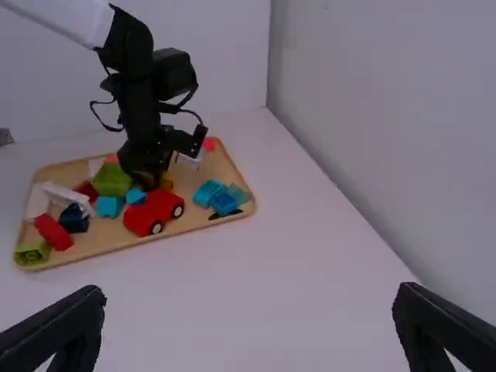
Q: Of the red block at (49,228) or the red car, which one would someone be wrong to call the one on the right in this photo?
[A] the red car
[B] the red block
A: B
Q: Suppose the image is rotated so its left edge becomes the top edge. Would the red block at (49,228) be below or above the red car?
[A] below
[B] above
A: B
